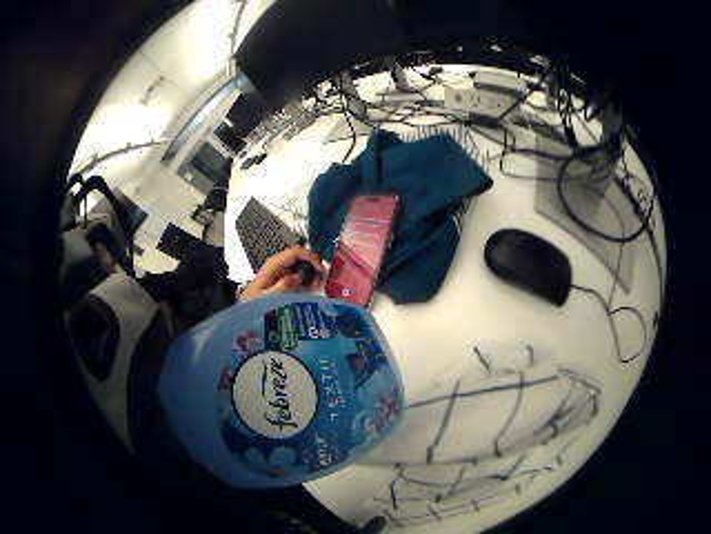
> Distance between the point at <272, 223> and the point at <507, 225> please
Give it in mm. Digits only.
402
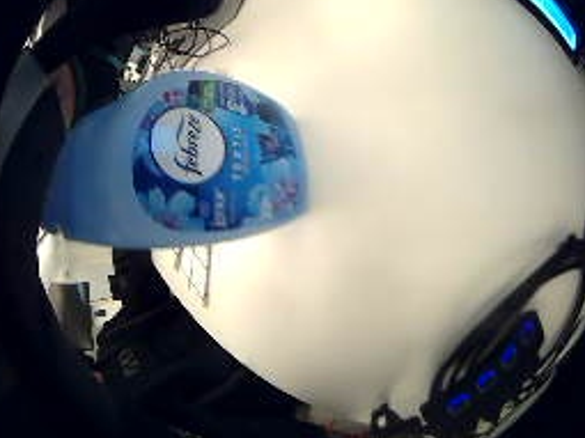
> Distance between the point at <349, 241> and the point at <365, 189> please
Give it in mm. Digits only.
36
